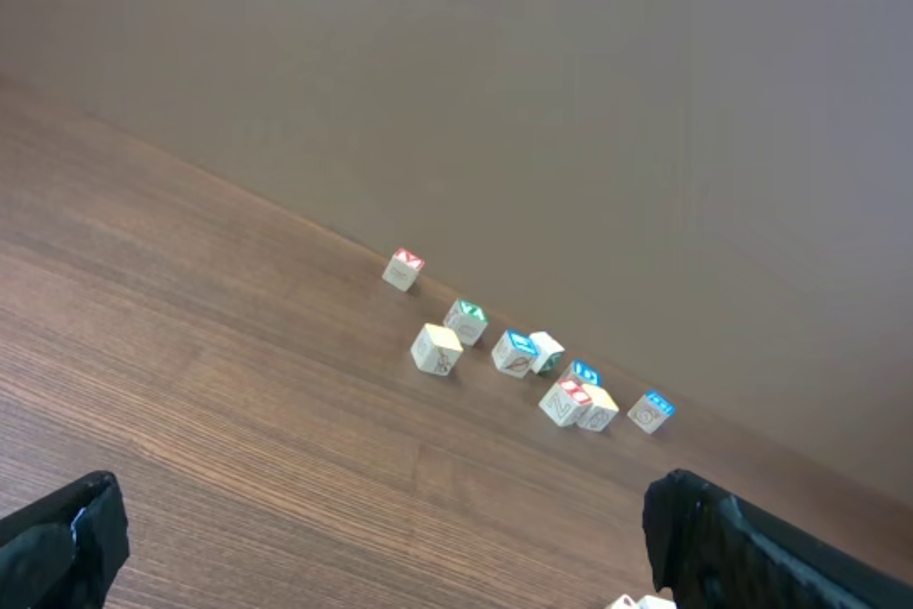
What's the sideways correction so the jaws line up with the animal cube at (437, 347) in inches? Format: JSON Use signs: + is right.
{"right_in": 1.3}
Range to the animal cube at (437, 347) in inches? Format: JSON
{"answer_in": 18.0}
